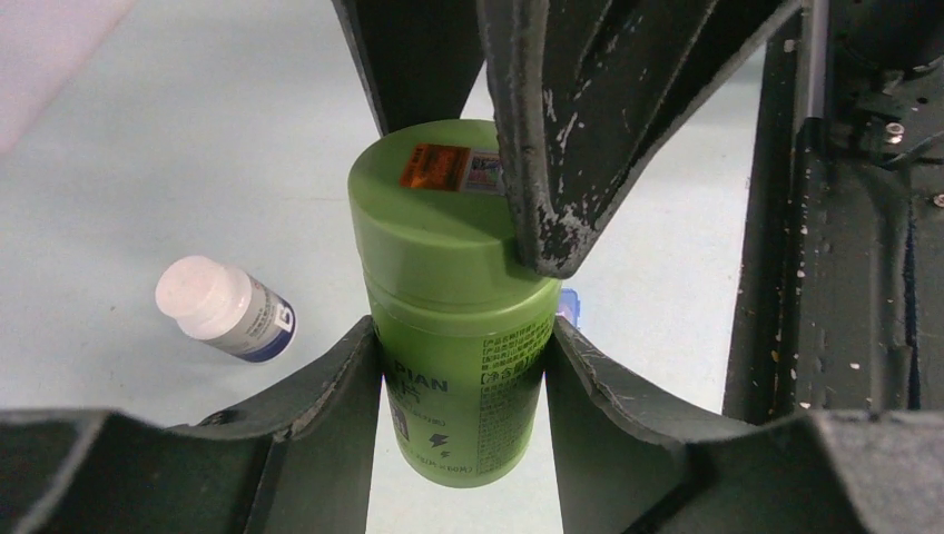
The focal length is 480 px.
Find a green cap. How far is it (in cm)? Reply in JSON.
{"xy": [434, 234], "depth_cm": 8.8}
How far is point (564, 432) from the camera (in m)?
0.105
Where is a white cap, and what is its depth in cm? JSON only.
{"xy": [195, 286], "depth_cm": 27.5}
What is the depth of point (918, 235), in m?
0.299
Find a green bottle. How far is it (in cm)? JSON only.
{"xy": [463, 308], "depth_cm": 9.6}
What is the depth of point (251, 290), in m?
0.299
